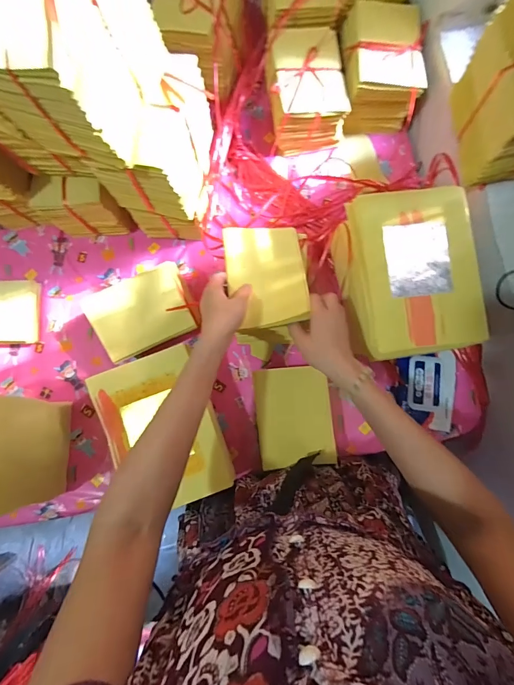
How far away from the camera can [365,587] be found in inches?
9.08

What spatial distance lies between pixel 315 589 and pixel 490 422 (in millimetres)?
536

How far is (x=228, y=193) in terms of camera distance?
69.1cm

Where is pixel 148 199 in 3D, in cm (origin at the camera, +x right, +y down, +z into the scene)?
(-16.0, -21.2, 51.3)

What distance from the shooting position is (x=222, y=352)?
446mm

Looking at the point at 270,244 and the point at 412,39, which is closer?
the point at 270,244

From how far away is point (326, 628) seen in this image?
21.5cm

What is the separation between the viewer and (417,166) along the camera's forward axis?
2.372 feet

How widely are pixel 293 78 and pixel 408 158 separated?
28.0cm

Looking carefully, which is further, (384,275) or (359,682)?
(384,275)

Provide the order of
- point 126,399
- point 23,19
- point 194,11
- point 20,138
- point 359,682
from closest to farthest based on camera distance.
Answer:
point 359,682 < point 23,19 < point 20,138 < point 126,399 < point 194,11

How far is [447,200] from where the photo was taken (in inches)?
20.02

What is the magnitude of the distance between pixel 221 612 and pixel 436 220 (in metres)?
0.53

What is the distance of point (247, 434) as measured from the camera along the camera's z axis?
0.64m

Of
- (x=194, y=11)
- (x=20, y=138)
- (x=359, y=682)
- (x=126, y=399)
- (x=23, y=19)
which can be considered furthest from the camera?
(x=194, y=11)

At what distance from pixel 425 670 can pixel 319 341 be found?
0.33 m

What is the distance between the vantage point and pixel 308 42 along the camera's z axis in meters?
0.62

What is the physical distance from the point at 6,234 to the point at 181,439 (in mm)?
605

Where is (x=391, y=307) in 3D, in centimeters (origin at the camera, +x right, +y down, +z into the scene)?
(19.4, -5.1, 49.9)

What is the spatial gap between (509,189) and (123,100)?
59.4 centimetres

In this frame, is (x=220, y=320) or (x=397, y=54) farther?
(x=397, y=54)

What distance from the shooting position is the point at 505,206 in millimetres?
570

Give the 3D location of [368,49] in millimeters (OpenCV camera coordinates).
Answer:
(196, -515, 607)
